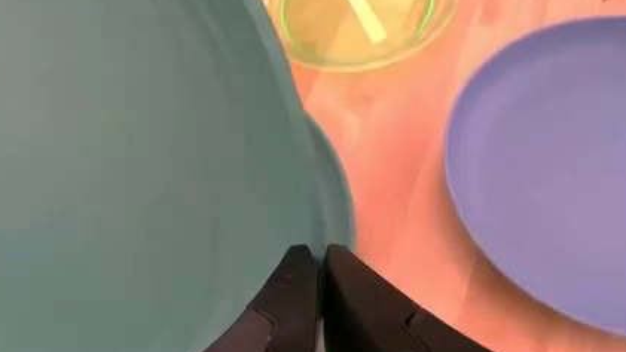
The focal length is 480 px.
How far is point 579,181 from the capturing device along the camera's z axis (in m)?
0.31

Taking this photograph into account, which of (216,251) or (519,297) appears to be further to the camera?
(519,297)

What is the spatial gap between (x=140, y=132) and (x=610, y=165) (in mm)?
293

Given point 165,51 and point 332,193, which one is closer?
point 165,51

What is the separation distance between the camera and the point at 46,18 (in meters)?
0.13

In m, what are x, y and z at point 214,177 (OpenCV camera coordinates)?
(-0.027, 0.000, 0.129)

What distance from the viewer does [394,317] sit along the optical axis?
72mm

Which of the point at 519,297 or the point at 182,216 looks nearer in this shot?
the point at 182,216

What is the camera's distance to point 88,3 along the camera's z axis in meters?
0.12

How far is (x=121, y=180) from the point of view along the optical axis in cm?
13.8

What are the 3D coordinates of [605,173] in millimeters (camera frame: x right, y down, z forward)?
(179, -2, 311)

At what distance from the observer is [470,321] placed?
28.2cm

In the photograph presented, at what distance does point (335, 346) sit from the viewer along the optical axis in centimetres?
8.8

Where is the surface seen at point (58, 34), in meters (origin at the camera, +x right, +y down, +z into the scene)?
(-0.071, -0.039, 0.129)

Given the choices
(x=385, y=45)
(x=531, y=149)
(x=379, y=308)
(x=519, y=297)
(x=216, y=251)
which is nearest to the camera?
(x=379, y=308)

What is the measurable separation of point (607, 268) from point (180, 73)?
0.887ft

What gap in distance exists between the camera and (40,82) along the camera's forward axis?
0.13m

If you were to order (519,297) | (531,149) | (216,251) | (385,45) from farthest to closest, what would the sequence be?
(385,45) → (531,149) → (519,297) → (216,251)

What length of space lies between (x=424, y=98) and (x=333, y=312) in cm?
28.8

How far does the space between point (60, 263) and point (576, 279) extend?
10.64 inches

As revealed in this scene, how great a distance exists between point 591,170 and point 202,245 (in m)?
0.27

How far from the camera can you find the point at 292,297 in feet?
0.25

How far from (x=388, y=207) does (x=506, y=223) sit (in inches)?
2.80
